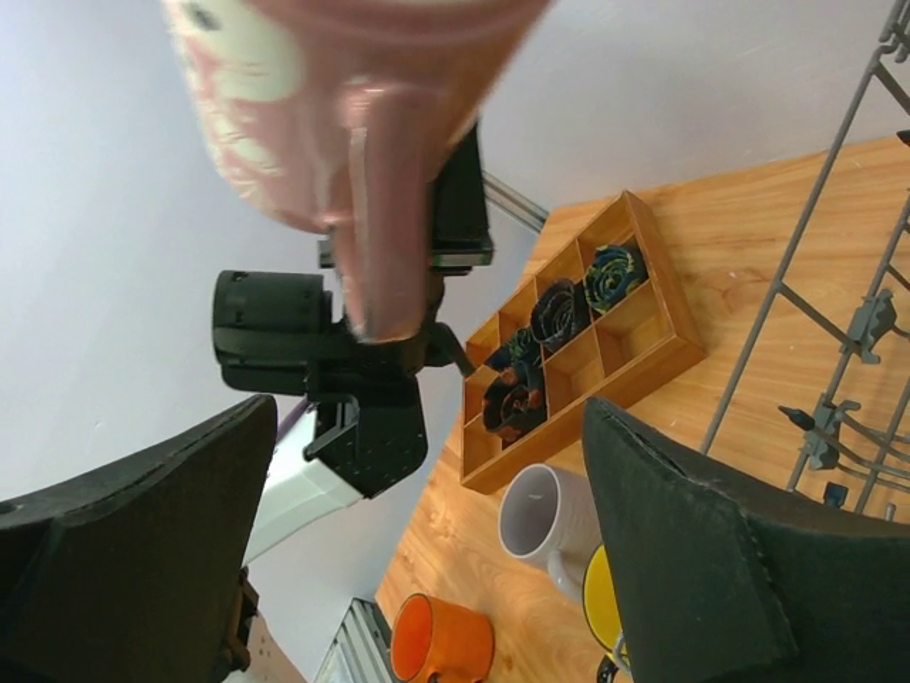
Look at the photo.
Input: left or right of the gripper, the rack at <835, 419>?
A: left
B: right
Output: B
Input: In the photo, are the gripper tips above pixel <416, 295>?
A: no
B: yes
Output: A
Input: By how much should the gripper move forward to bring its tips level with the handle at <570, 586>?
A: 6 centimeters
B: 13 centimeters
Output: A
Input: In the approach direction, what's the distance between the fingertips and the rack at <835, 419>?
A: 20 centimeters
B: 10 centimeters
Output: B
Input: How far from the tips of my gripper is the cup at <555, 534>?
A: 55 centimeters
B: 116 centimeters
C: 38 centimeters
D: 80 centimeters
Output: C
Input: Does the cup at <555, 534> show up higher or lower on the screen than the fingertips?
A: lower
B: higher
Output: A
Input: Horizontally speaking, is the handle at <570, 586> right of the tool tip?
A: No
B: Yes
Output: B
